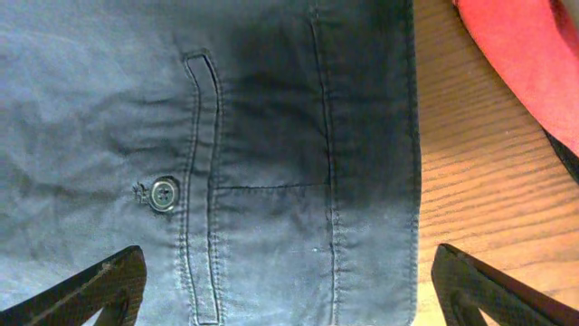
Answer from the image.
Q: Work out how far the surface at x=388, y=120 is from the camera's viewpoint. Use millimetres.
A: That's 166 millimetres.
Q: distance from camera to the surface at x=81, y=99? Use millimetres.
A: 189 millimetres from the camera.
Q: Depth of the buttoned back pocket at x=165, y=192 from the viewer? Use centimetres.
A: Maybe 18.3 centimetres.
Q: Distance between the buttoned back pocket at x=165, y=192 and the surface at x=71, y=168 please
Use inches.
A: Somewhere around 2.7 inches.
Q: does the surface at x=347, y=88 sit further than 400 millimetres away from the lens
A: No
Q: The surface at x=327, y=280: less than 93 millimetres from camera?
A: No
